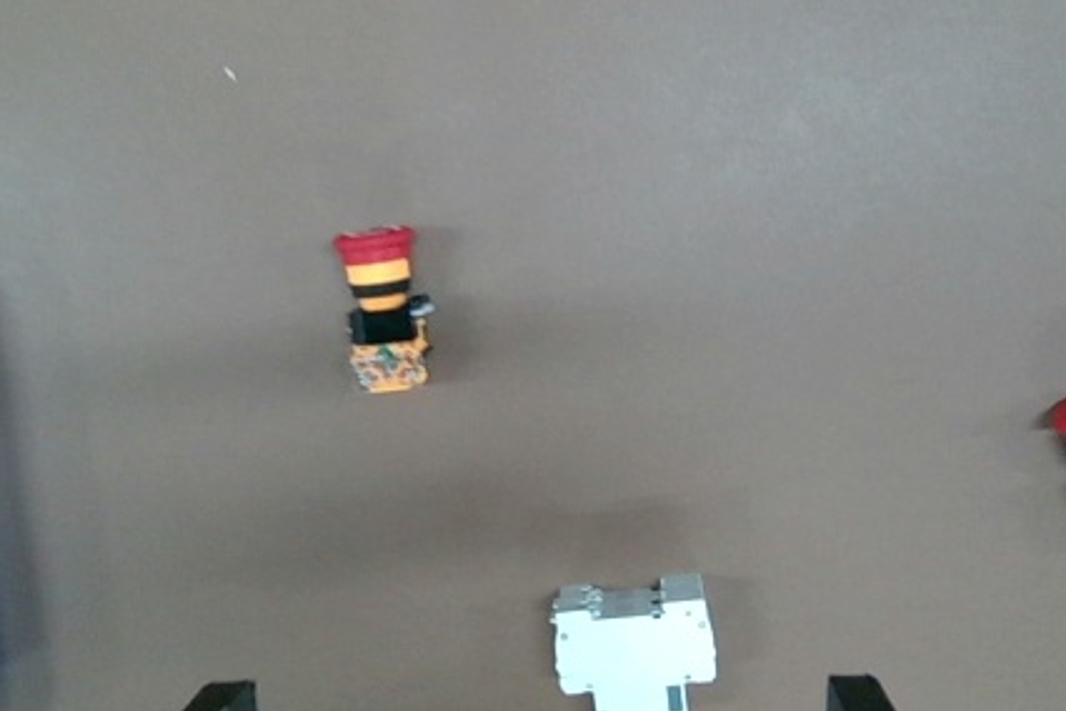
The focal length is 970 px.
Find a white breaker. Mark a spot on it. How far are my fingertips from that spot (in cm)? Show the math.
Where the fingertips would meet: at (542, 694), depth ~ 16.4 cm
White breaker: at (631, 644), depth ~ 47.1 cm
Forward = object depth - fingertip depth = 47.1 - 16.4 = 30.7 cm
Right of the fingertips ~ 2.3 cm
Down from the fingertips ~ 8.7 cm
Distance = sqrt(forward**2 + right**2 + down**2) = sqrt(30.7**2 + 2.3**2 + 8.7**2) = 32.0 cm
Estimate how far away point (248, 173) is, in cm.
47.9
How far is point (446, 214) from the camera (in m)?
0.479
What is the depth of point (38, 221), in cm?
48.5
